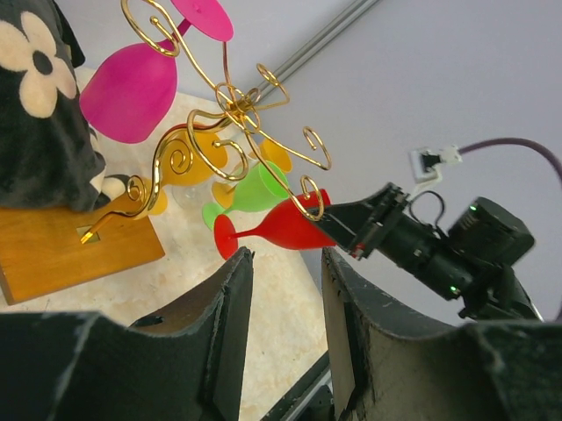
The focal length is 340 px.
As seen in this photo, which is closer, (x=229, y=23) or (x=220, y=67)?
(x=229, y=23)

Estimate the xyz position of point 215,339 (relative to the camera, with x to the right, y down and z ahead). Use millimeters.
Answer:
(-15, 28, 74)

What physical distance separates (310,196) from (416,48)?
1.753 feet

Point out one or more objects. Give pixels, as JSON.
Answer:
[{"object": "green glass", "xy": [258, 189]}, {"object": "red wine glass", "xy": [273, 230]}, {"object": "orange glass", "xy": [189, 175]}, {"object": "wine glass rack", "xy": [233, 113]}, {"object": "pink glass", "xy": [132, 88]}]

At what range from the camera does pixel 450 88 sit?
29.16 inches

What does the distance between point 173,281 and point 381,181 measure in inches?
20.98

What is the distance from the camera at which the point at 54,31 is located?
1.294 ft

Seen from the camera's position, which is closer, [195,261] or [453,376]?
[453,376]

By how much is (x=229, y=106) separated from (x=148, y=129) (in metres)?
0.106

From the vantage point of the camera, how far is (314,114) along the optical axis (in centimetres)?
91.5

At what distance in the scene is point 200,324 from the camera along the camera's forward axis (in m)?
0.070

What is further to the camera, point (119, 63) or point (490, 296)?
point (490, 296)

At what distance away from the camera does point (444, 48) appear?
74.1 centimetres

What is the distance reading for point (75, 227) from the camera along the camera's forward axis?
0.457 meters

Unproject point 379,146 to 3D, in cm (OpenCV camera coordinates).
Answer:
(22.9, -15.6, 83.2)

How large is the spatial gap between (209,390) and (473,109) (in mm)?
811

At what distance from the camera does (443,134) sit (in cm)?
75.6

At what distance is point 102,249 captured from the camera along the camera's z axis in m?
0.474
